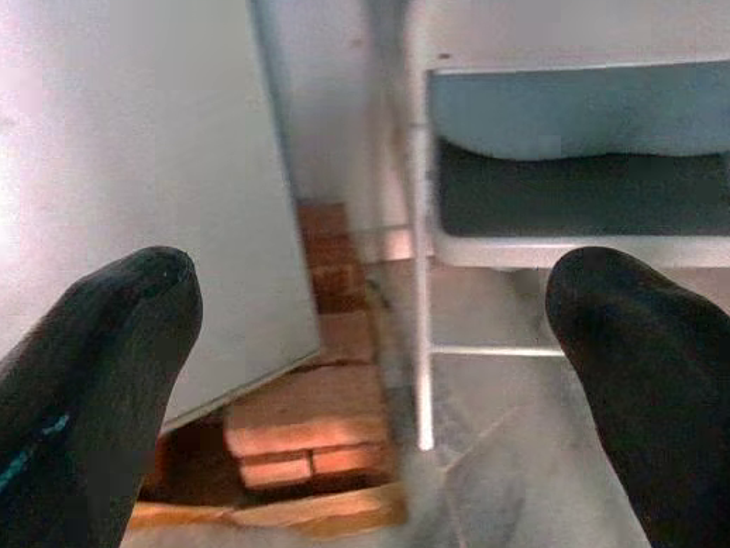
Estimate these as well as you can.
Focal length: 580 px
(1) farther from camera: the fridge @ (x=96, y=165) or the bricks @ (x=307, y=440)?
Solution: The bricks.
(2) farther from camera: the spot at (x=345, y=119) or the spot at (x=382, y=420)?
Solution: The spot at (x=345, y=119).
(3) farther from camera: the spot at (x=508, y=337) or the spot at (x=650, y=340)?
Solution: The spot at (x=508, y=337).
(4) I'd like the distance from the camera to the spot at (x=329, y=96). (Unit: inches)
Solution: 39.2 in.
